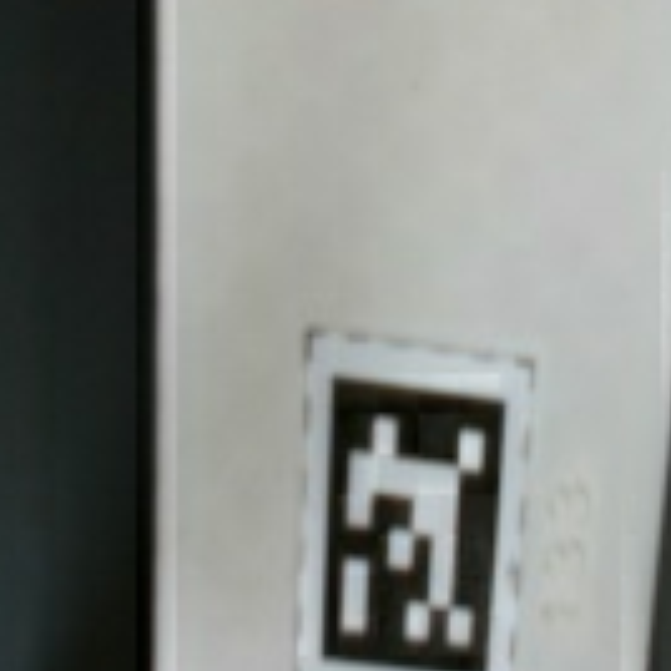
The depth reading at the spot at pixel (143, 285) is 12 cm.
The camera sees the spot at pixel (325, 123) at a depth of 9 cm.
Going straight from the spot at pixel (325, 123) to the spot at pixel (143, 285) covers 4 cm.
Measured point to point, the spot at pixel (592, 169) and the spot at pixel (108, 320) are 7 cm apart.
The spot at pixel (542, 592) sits 9 cm from the camera.
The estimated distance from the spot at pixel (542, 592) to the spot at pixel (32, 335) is 8 cm.
